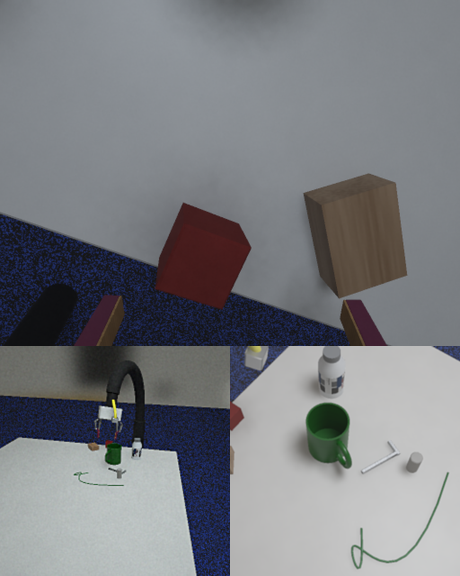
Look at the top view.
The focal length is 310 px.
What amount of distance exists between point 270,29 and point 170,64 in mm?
55

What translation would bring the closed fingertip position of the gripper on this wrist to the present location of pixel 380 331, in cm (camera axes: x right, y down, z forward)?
(10.2, 5.1, 7.9)

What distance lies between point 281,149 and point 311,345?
1012 mm

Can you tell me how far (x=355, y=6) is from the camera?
0.535ft

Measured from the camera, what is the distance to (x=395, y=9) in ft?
0.547

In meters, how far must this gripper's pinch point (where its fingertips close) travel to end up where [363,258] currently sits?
0.081

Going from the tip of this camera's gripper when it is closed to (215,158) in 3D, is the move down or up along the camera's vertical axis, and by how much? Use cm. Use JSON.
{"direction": "up", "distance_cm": 6.5}

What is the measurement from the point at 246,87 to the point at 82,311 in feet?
2.933

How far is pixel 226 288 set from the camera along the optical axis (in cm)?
14.6

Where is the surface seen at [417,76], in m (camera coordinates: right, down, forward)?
(0.108, -0.056, 0.177)

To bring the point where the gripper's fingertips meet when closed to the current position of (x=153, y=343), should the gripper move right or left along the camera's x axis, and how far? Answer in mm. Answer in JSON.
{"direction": "left", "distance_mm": 221}

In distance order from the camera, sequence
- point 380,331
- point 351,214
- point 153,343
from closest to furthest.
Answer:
point 351,214 → point 380,331 → point 153,343

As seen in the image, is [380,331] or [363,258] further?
[380,331]

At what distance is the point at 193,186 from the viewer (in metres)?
0.168

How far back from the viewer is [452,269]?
20.8 centimetres

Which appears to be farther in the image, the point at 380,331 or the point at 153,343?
the point at 153,343

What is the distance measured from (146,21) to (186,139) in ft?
0.194

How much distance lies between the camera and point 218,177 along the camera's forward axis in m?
0.170

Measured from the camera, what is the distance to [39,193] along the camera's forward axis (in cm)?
15.6

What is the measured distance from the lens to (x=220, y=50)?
0.514ft

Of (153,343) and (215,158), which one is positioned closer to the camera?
(215,158)

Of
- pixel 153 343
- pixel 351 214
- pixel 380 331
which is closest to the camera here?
pixel 351 214

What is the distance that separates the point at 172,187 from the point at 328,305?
0.126 metres

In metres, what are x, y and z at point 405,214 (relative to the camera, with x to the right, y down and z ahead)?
(0.111, 0.026, 0.194)

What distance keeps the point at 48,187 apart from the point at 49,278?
0.797 metres

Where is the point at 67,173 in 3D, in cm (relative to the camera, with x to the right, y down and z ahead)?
(-8.3, 0.0, 15.7)

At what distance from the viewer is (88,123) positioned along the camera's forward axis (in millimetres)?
153
